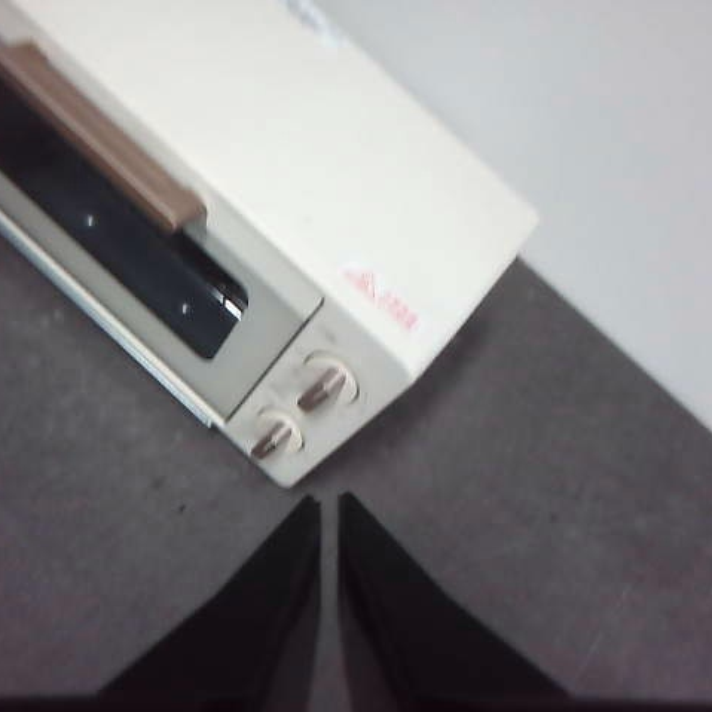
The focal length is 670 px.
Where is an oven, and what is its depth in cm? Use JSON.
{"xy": [283, 162], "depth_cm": 37.9}
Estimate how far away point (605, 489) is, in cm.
67.2
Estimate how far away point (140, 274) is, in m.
0.436
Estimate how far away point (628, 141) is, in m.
0.672
